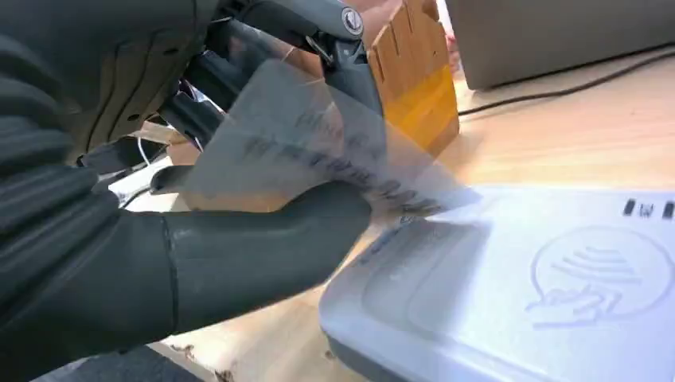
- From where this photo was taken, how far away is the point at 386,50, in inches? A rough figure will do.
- roughly 9in
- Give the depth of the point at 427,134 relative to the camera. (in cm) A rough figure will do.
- roughly 27cm
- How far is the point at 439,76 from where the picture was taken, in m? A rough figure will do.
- roughly 0.28m
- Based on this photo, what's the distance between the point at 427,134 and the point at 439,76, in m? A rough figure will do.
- roughly 0.05m
